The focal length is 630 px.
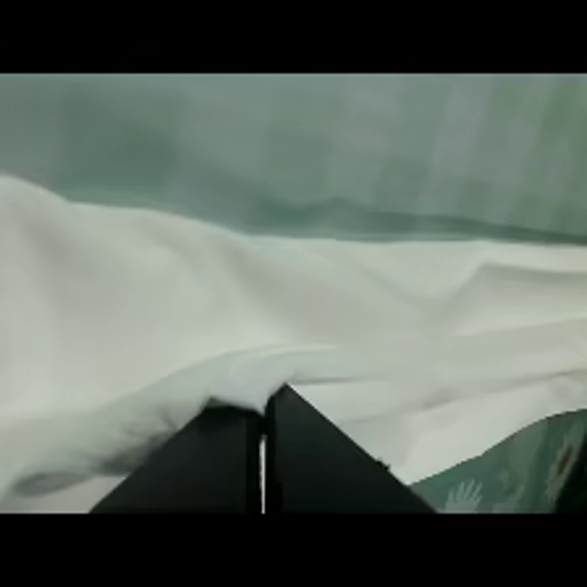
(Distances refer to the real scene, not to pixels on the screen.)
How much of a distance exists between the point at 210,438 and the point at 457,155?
9.71 inches

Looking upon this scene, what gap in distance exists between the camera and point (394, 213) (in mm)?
309

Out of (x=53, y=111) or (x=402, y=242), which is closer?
(x=53, y=111)

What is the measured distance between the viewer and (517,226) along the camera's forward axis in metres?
0.41

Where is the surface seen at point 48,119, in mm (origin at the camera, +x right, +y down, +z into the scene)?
(-63, -51, 175)

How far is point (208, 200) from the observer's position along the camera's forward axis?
22.4 centimetres

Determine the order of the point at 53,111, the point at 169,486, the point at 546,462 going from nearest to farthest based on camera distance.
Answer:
the point at 169,486 → the point at 53,111 → the point at 546,462

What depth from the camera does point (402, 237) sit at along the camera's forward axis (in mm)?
322

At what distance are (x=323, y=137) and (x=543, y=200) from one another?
24.0 cm

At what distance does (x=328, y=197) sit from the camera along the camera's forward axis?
27.0 centimetres

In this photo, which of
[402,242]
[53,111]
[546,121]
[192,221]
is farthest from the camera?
[546,121]

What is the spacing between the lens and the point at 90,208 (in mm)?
190

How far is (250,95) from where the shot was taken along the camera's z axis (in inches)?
8.73

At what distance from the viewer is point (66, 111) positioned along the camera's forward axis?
7.01 inches

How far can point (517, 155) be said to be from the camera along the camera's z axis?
0.38m

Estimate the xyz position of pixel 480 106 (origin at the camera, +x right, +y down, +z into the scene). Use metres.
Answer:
(0.109, -0.104, 0.331)

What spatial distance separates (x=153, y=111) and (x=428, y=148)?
162mm

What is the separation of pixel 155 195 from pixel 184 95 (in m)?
0.03

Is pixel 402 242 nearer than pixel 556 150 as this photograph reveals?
Yes

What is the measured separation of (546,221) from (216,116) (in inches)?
12.34

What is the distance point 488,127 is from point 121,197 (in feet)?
0.76

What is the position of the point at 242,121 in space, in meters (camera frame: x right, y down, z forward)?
(-0.011, -0.064, 0.223)

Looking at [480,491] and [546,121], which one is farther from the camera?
[480,491]
